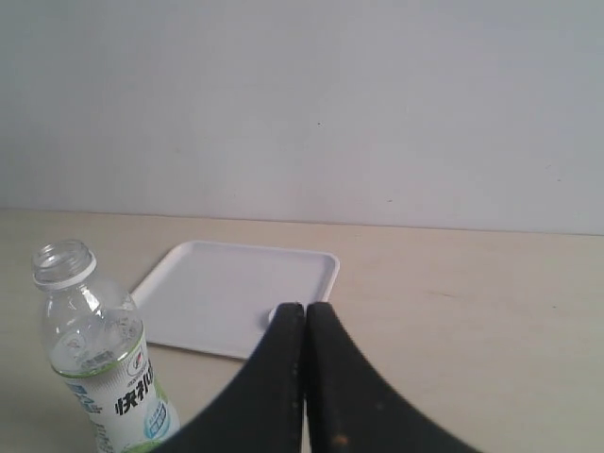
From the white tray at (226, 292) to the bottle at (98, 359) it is 27.7 cm.
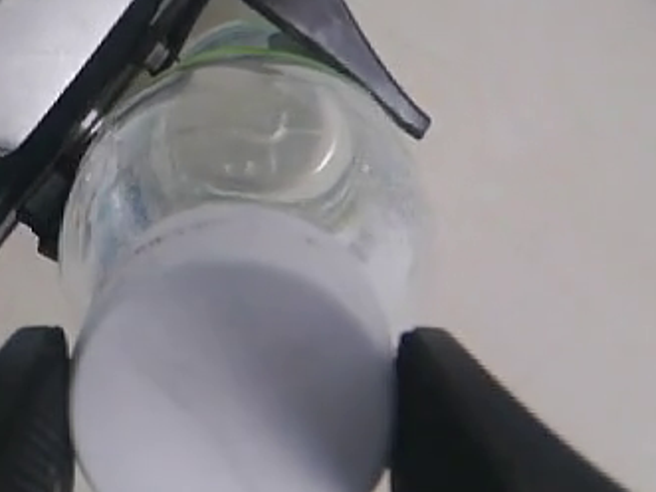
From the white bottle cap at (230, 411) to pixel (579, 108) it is 28.8 cm.
